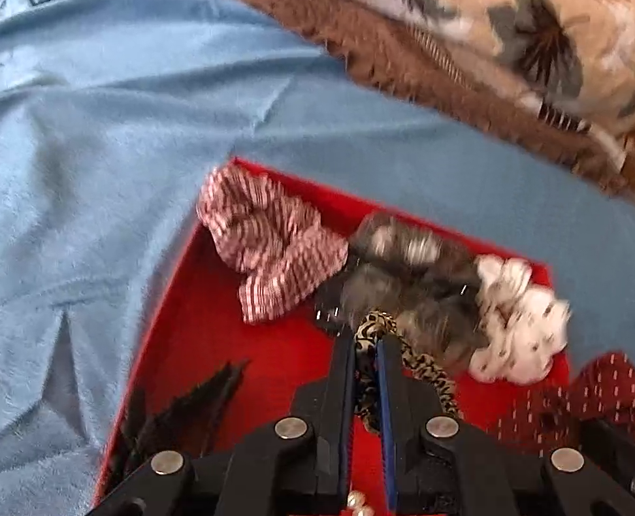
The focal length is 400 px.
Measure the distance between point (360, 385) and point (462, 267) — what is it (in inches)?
5.26

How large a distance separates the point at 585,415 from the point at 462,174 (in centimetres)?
28.1

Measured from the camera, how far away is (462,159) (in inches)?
15.13

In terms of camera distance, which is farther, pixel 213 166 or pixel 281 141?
pixel 281 141

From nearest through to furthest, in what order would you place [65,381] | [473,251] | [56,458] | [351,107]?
[56,458] < [65,381] < [473,251] < [351,107]

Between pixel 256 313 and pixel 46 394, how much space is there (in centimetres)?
12.1

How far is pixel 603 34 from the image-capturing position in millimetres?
316

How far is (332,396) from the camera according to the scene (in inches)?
3.63

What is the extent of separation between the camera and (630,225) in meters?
0.424

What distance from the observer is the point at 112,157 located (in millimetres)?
257

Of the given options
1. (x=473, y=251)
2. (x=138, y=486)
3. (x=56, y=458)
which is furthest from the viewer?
(x=473, y=251)

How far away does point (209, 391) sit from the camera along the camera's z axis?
0.152m

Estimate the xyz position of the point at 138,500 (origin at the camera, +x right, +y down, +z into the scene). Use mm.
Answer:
(-34, 44, 58)

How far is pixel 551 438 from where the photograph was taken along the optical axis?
131 millimetres

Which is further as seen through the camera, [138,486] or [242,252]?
[242,252]

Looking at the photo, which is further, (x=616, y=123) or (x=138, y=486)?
(x=616, y=123)

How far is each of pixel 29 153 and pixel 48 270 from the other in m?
0.101

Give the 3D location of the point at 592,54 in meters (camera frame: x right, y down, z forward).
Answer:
(0.304, -0.231, 0.330)

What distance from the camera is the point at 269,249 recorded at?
0.210 m

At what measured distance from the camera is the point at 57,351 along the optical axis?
172 mm

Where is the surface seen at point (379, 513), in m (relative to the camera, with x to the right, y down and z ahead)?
(0.026, 0.125, 0.166)

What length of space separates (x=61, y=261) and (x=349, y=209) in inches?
7.18
